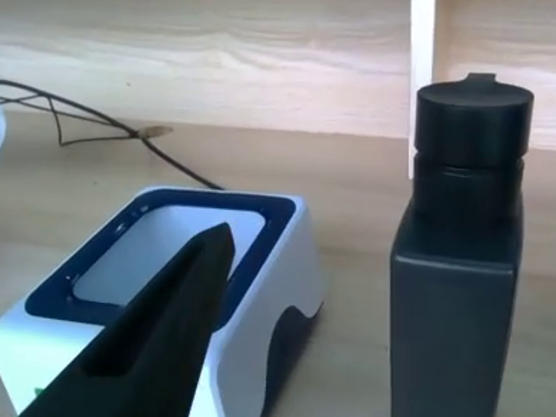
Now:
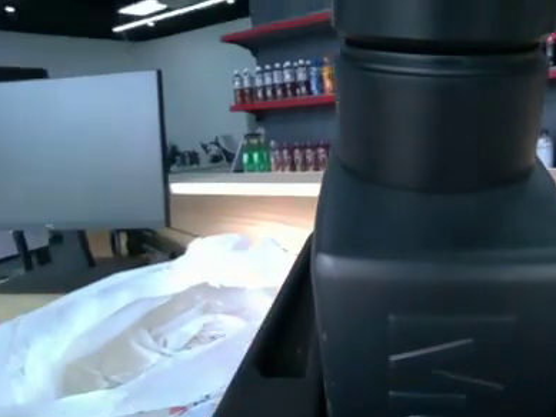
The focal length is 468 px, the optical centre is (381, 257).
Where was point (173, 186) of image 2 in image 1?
out of view
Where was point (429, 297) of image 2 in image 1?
on the gripper
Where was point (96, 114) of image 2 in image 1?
out of view
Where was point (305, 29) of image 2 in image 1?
out of view
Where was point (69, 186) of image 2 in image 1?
out of view
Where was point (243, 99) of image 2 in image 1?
out of view
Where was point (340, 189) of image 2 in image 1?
on the gripper
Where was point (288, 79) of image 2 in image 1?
out of view
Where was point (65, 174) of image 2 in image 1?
out of view
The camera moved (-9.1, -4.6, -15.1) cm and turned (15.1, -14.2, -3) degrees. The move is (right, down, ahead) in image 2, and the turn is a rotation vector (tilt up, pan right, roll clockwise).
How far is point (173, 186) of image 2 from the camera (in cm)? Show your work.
Same point in image 1: out of view, so can't triangulate
Depth ≈ 86.6 cm
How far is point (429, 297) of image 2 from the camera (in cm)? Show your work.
Same point in image 1: it moves with the camera, so can't triangulate
Depth ≈ 6.1 cm
